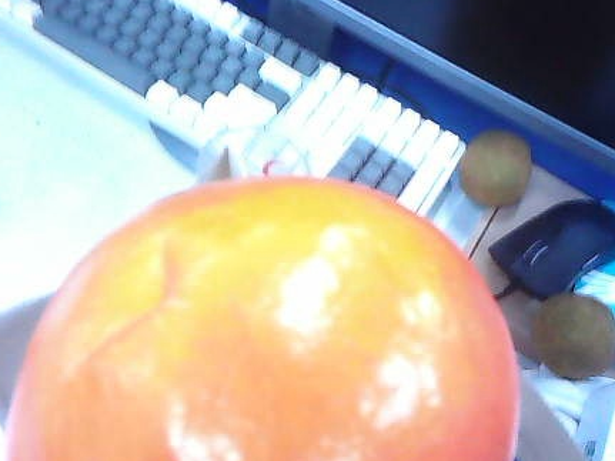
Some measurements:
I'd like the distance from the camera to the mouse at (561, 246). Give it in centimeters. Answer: about 49.4 centimeters
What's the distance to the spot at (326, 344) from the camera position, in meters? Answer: about 0.082 meters
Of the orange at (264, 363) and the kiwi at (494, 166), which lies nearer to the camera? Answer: the orange
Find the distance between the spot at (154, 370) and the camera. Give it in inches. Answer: about 3.2 inches
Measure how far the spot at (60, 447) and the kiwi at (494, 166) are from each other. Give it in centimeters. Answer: about 49.8 centimeters
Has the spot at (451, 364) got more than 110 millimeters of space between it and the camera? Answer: no
